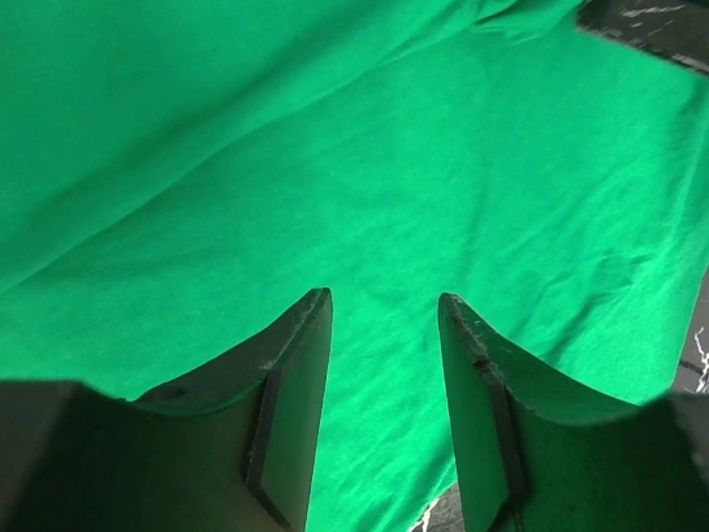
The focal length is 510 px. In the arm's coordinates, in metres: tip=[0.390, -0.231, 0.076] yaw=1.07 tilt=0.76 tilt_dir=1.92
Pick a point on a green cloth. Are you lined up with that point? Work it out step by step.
Green cloth: pixel (237, 116)
Where the gripper would land, going straight down: (303, 245)
Gap right in the picture ≈ -0.023 m
Gap up in the picture ≈ 0.051 m
Picture right, in the arm's axes = (cos(yaw), sin(yaw)) = (cos(1.07), sin(1.07)) = (0.480, 0.877)
Picture up, in the arm's axes = (-sin(yaw), cos(yaw)) = (-0.877, 0.480)
Move = gap right * picture right + gap up * picture up = -0.023 * (0.480, 0.877) + 0.051 * (-0.877, 0.480) = (-0.056, 0.004) m
New position = tip + move = (0.390, -0.231) + (-0.056, 0.004) = (0.334, -0.227) m
Length of the move = sqrt((-0.056)^2 + 0.004^2) = 0.056 m
Lined up (within 0.02 m)? 0.056 >= 0.02, so no
